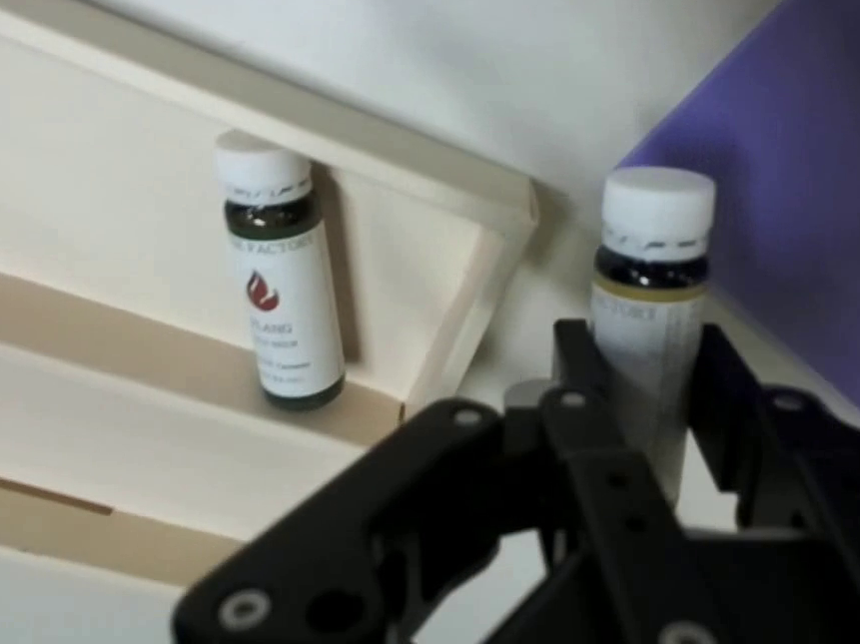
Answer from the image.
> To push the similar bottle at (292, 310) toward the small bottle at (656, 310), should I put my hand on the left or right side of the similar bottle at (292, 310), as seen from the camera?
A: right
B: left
B
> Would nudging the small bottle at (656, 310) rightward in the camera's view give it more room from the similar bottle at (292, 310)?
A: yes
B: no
A
